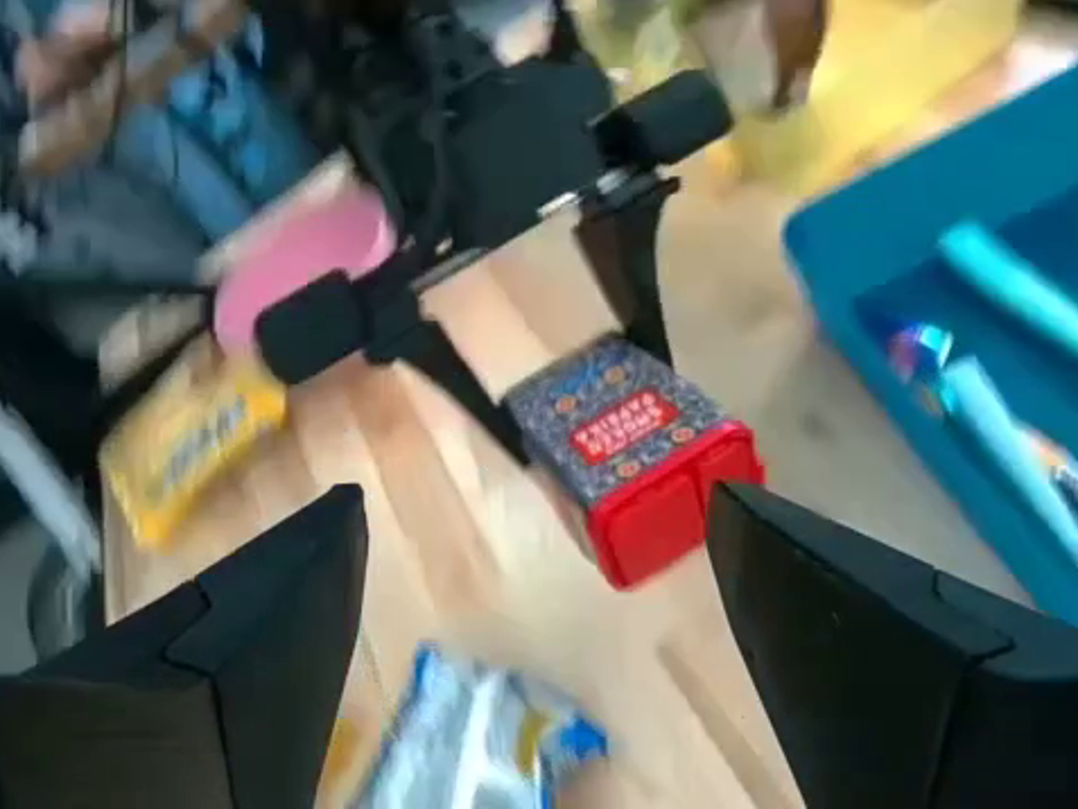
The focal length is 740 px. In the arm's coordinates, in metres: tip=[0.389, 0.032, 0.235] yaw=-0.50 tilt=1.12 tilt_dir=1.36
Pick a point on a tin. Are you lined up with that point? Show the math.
Tin: pixel (636, 457)
Going straight down, the gripper lands at: (847, 806)
Error right in the picture ≈ -0.023 m
Error up in the picture ≈ 0.091 m
Picture right, in the arm's axes = (cos(yaw), sin(yaw)) = (cos(-0.50), sin(-0.50)) = (0.878, -0.479)
Picture up, in the arm's axes = (-sin(yaw), cos(yaw)) = (0.479, 0.878)
Move = error right × picture right + error up × picture up = -0.023 × (0.878, -0.479) + 0.091 × (0.479, 0.878) = (0.023, 0.091) m
New position = tip + move = (0.389, 0.032) + (0.023, 0.091) = (0.412, 0.123) m
Distance to move = √(0.023² + 0.091²) = 0.094 m
Lined up (within 0.02 m)? 0.094 ≥ 0.02, so no
